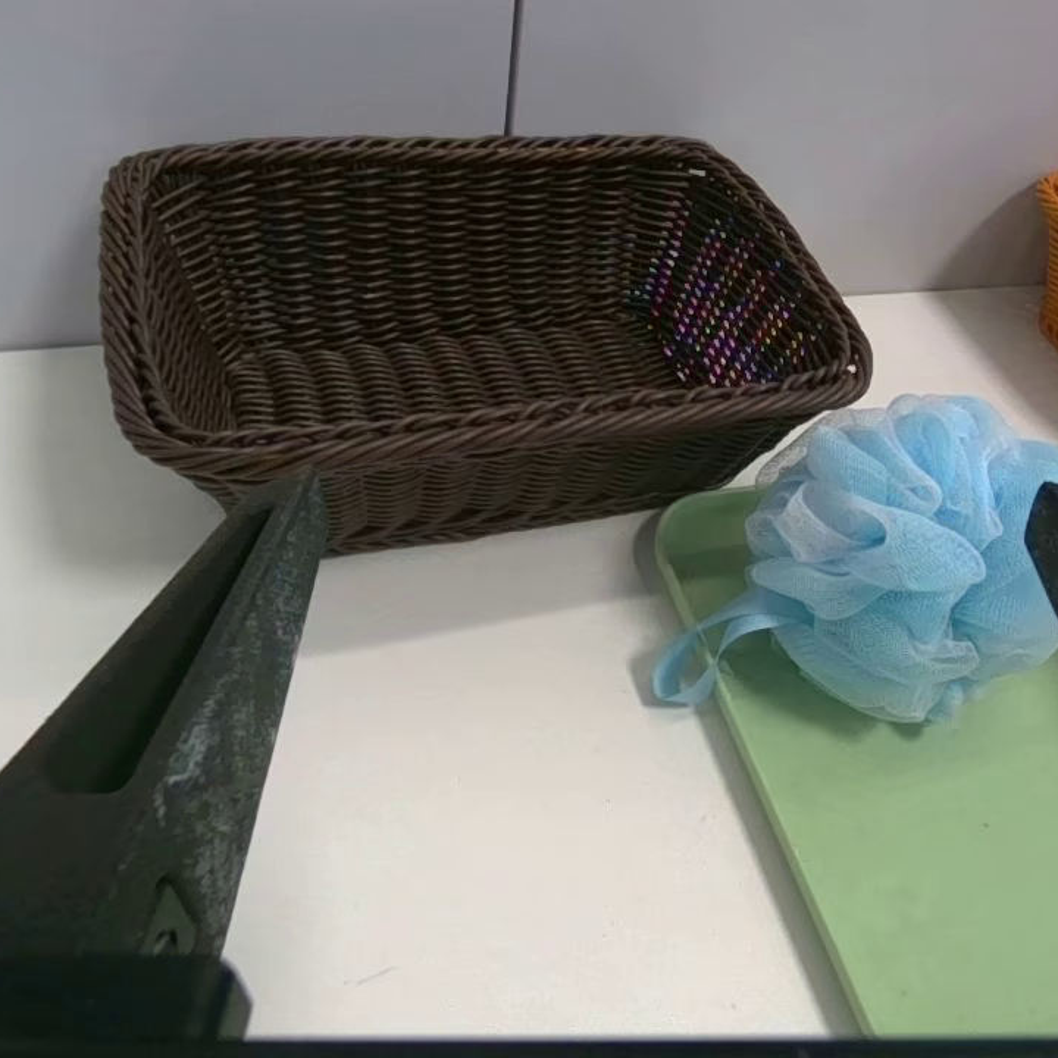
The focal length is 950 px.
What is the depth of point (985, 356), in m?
0.590
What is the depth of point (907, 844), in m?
0.357
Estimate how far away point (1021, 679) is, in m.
0.419
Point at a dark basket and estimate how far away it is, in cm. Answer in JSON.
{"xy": [520, 328], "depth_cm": 51.4}
